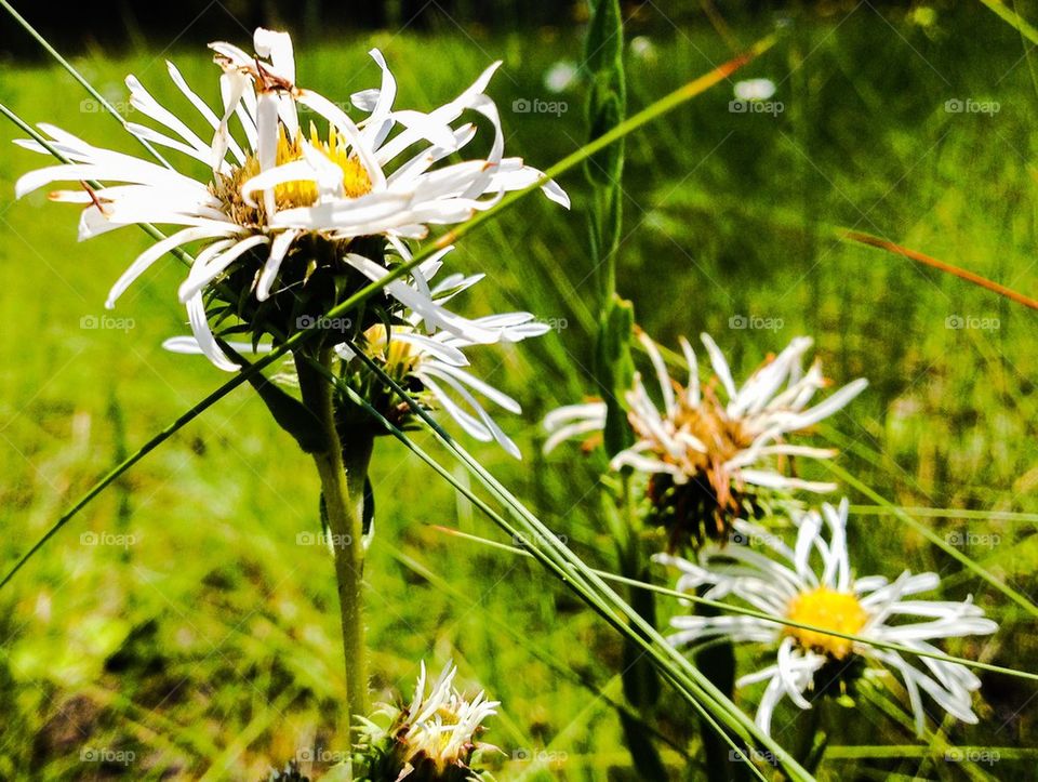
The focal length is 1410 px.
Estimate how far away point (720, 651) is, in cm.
15.5
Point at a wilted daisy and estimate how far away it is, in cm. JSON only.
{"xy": [284, 188], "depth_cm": 12.8}
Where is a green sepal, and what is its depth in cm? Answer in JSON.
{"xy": [284, 408], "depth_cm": 12.5}
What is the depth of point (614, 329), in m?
0.16
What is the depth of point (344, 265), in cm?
12.1
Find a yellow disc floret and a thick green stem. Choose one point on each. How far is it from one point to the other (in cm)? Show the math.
Yellow disc floret: at (293, 187), depth ≈ 12.8 cm
Thick green stem: at (342, 522), depth ≈ 12.7 cm
Gap across the image ≈ 3.1 cm
Depth gap = 12.8 - 12.7 = 0.1 cm
Distance = √(gap across the image² + depth gap²) = √(3.1² + 0.1²) = 3.1 cm
